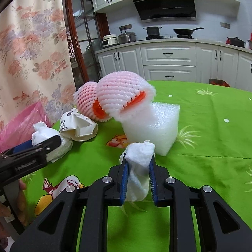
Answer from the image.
Prompt: how far is the point at [114, 70] from the point at [179, 126] in real life
[m]
Response: 1.848 m

Prompt: Please verify whether the lens is less than 0.07 m from the bench at [225, 155]. Reply YES or NO.
Response: NO

Prompt: what's the real distance the point at [216, 41] to the point at [91, 50]
[m]
Response: 2.148 m

Prompt: Camera-wise, the point at [216, 41] or the point at [74, 171], which is closer?
Response: The point at [74, 171]

